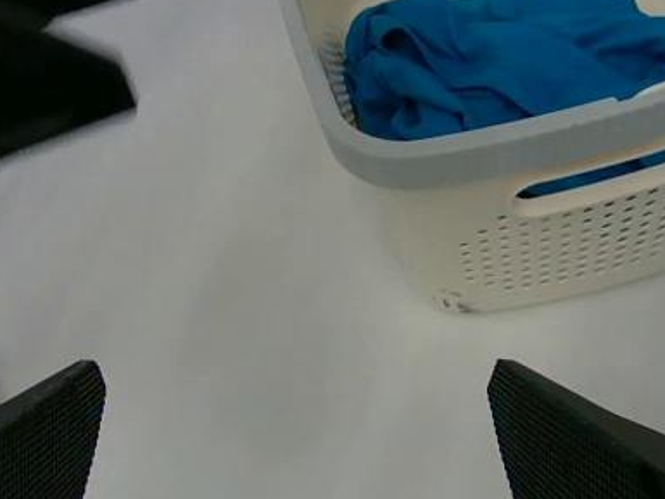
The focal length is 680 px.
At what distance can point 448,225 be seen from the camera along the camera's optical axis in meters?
0.34

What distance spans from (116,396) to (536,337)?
11.72 inches

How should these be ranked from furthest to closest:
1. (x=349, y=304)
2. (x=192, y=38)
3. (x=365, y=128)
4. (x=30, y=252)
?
(x=192, y=38)
(x=30, y=252)
(x=365, y=128)
(x=349, y=304)

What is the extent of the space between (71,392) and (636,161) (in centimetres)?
31.3

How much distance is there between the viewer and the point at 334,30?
54.1 centimetres

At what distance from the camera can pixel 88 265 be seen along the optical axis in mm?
559

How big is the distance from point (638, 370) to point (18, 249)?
50.4cm

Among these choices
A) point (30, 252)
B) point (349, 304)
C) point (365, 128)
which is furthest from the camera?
point (30, 252)

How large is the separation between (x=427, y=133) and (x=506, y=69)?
63mm

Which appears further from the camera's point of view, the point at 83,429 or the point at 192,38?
the point at 192,38

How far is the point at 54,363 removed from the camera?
517 mm

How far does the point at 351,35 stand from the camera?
51.7cm

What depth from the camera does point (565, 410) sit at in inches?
4.39

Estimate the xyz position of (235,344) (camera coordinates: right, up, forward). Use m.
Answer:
(-0.070, -0.069, 0.482)

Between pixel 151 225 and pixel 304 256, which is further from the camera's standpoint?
pixel 151 225

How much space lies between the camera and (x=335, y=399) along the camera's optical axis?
0.44m

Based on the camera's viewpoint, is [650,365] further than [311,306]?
No

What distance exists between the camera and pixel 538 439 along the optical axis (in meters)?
0.12

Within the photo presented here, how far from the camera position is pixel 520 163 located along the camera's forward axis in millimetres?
281

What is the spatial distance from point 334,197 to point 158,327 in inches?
6.58

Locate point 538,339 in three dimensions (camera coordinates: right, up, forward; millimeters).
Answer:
(128, -57, 426)

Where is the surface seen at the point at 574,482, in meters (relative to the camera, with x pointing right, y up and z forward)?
(0.038, -0.036, 0.105)

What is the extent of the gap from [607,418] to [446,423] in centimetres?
31.7
